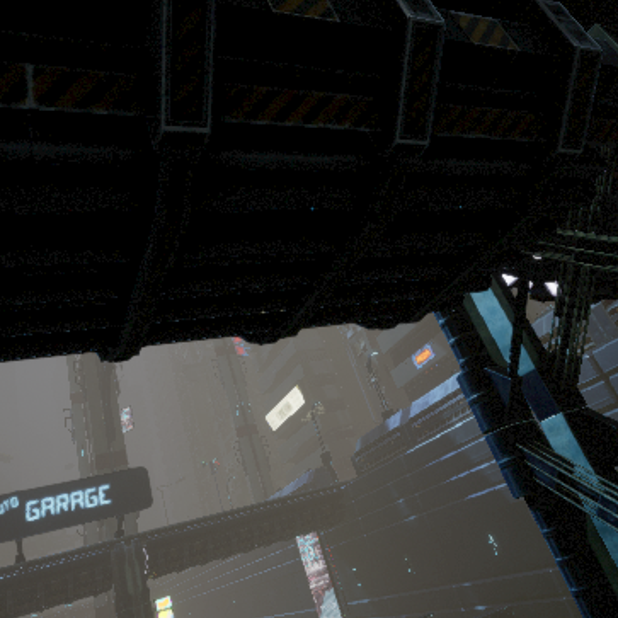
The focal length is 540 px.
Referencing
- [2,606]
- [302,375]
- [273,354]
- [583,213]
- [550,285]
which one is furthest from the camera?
[273,354]

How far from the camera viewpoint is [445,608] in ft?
91.3

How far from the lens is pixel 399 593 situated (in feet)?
102

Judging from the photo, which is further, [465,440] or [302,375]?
[302,375]

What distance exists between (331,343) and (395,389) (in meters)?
17.7

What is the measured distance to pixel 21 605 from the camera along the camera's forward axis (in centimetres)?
2506

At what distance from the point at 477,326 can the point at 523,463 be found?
1521 millimetres

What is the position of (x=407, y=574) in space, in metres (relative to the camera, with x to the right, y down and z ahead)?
(4.86, 13.57, 30.03)

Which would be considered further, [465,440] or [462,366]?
[465,440]

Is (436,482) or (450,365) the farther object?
(450,365)

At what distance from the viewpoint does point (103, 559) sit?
27.0 meters

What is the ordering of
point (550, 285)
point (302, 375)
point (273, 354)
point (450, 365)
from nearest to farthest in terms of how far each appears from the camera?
point (550, 285)
point (450, 365)
point (302, 375)
point (273, 354)

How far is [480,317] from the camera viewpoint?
257 inches

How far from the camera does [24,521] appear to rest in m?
24.4

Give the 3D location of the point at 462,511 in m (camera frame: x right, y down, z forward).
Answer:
(6.60, 8.86, 25.87)

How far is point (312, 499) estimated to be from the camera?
33.1 m

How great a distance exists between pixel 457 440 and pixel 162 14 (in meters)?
25.4

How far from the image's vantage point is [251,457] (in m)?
54.9

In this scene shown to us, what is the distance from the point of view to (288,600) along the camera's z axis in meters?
42.8

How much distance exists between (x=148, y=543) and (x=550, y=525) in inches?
1059

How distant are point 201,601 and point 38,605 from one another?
40.4m

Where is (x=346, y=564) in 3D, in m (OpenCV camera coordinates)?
(2.03, 15.48, 35.13)

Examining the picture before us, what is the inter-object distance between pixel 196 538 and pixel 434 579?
12192 mm
